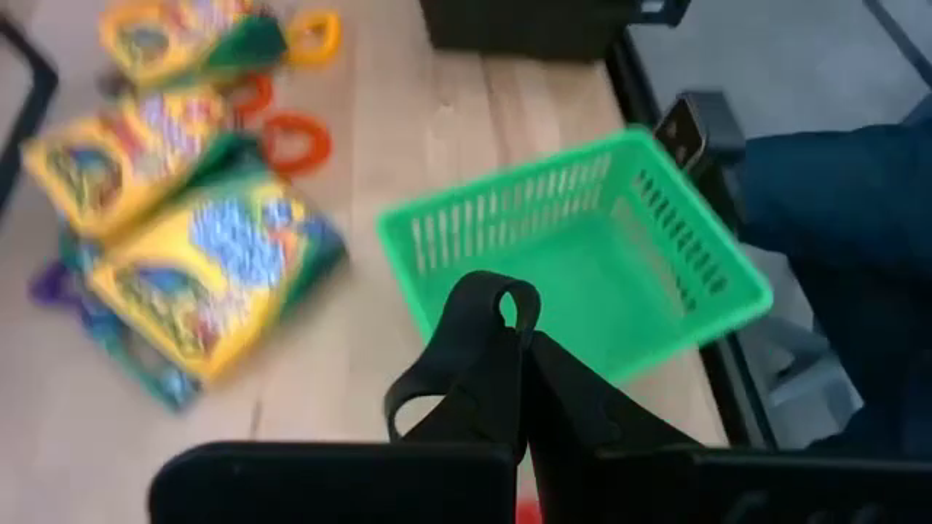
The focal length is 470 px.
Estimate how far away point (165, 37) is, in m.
0.303
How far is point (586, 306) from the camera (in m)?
0.267
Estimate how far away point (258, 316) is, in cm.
23.0
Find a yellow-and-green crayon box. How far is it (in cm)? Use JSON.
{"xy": [206, 277], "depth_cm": 23.1}
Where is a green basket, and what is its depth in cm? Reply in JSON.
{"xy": [590, 223], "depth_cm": 29.2}
